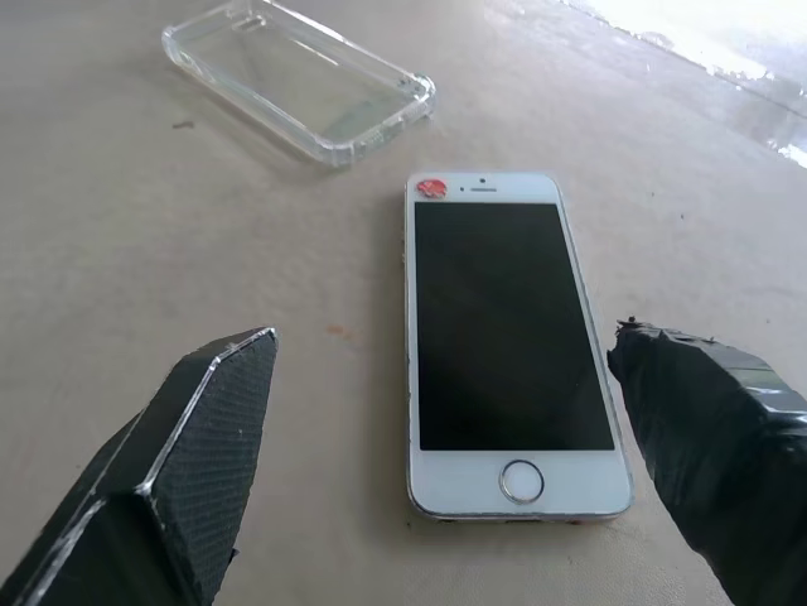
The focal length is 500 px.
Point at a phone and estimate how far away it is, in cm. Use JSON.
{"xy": [513, 429], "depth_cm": 12.9}
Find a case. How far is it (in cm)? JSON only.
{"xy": [334, 100], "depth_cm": 21.8}
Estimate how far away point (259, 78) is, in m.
0.23
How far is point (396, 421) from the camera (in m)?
0.14
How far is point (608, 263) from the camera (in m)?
0.17
